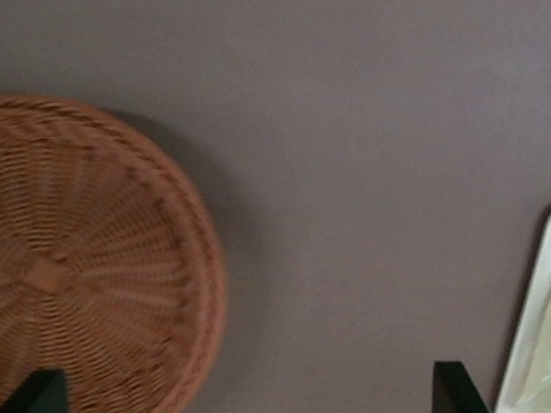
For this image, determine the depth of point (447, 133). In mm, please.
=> The depth is 502 mm.
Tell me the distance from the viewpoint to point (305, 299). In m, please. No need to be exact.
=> Close to 0.54 m.
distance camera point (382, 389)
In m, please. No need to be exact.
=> I'd estimate 0.55 m.
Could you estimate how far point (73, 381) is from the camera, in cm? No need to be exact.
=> The depth is 55 cm.
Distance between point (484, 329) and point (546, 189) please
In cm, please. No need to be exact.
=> Just about 13 cm.
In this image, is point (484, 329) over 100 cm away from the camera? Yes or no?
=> no
